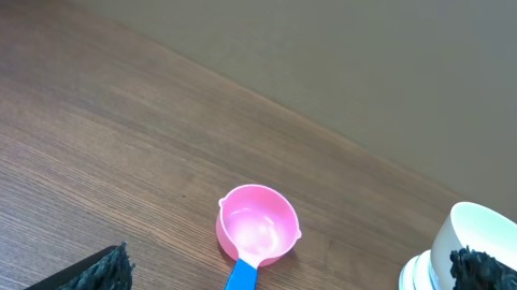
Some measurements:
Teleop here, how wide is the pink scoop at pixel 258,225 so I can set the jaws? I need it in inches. 3 in
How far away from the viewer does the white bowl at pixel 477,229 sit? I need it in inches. 15 in
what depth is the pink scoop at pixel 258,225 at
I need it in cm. 34 cm
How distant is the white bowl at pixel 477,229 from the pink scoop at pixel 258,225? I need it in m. 0.24 m
